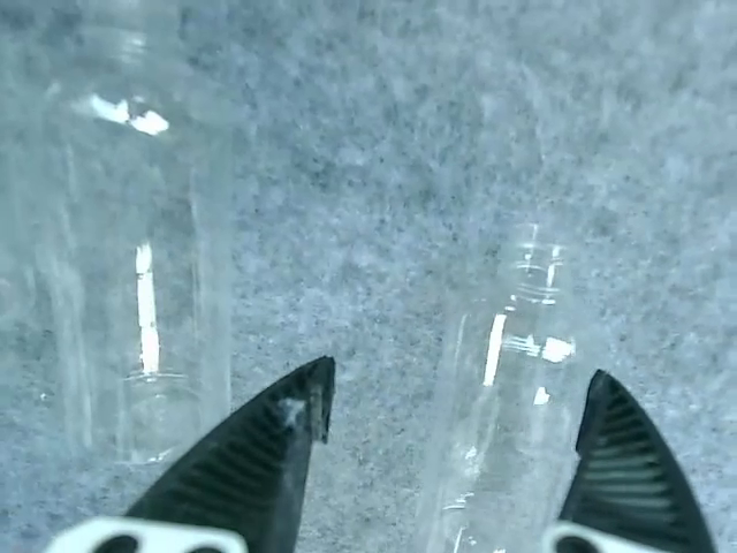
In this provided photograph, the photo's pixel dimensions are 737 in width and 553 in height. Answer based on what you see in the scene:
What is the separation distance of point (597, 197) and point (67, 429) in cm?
18.3

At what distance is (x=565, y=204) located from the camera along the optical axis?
0.478 ft

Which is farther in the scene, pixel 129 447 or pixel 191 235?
pixel 129 447

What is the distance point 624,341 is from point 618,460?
82 mm

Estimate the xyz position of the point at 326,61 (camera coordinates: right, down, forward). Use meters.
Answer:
(-0.014, -0.055, 0.132)

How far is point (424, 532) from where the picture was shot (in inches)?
7.51

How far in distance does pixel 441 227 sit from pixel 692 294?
0.258 ft

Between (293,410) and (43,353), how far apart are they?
10.6 centimetres

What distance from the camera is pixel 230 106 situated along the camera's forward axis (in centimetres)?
13.6

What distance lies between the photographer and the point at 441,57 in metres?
0.132

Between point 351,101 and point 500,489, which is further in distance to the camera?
point 500,489

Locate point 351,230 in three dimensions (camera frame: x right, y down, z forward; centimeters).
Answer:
(-0.8, -1.3, 14.8)

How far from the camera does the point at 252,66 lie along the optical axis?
5.21 inches

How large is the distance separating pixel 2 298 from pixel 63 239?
3.0 cm

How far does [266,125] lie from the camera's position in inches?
5.42

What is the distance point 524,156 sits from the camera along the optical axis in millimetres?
141

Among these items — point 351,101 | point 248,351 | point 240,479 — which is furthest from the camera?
point 248,351

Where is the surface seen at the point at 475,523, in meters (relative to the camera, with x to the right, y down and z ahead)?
(0.034, 0.090, 0.189)

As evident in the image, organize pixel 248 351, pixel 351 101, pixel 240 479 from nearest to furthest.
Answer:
1. pixel 240 479
2. pixel 351 101
3. pixel 248 351

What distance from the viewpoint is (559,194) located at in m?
0.144

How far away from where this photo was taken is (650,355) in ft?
0.537

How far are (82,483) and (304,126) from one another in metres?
0.147

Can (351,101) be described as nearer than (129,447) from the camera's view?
Yes
